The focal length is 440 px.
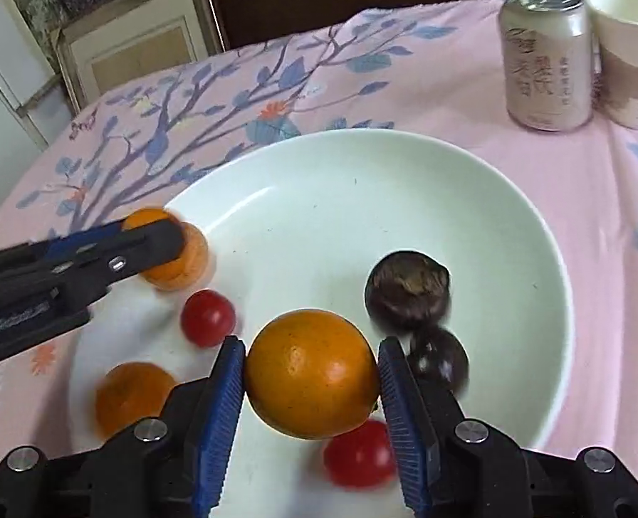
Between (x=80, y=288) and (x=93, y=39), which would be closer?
(x=80, y=288)

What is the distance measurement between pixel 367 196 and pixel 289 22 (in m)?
0.93

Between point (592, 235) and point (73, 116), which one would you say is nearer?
point (592, 235)

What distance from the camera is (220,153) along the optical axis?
14.52 inches

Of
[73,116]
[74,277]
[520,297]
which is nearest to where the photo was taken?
[74,277]

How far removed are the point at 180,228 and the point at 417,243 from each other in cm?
12.4

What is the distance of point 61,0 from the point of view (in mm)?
1156

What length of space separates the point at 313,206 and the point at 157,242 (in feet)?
0.41

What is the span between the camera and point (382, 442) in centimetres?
15.2

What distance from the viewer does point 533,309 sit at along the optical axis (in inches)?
6.78

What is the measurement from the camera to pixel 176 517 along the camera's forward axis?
64 mm

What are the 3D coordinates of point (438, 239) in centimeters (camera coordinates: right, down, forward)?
(6.4, -1.0, 22.8)

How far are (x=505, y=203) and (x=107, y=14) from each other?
1.32 m

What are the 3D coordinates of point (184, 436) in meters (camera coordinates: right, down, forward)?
(-0.026, 0.035, 0.079)

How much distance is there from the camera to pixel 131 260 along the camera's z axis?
160 millimetres

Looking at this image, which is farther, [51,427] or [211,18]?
[211,18]

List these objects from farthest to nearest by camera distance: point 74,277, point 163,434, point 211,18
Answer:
point 211,18, point 74,277, point 163,434

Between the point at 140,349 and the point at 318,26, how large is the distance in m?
0.98

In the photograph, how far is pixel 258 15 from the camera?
1.00 meters

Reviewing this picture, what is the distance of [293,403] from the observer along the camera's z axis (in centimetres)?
11.0

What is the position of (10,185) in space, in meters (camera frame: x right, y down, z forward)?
(-1.003, -0.227, 1.155)

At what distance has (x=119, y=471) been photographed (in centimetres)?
6.4

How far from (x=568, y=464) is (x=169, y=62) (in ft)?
4.19
